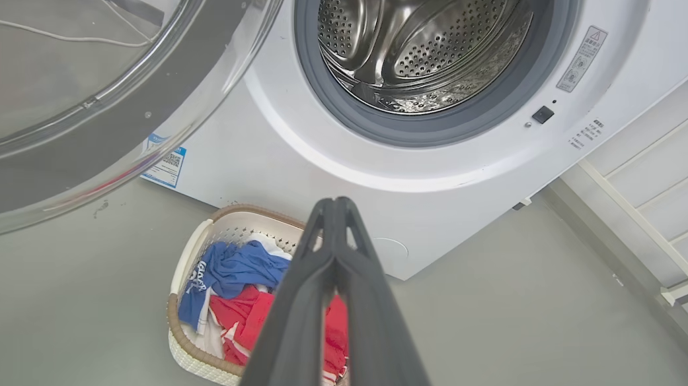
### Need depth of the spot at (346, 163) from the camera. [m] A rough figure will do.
0.54 m.

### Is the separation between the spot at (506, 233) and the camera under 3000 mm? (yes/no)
Yes.

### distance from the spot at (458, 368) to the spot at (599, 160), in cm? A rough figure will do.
162 cm.

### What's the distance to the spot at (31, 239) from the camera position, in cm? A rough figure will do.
47 cm.

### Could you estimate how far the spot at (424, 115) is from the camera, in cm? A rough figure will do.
51 cm.

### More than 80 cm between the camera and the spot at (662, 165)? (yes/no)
Yes.

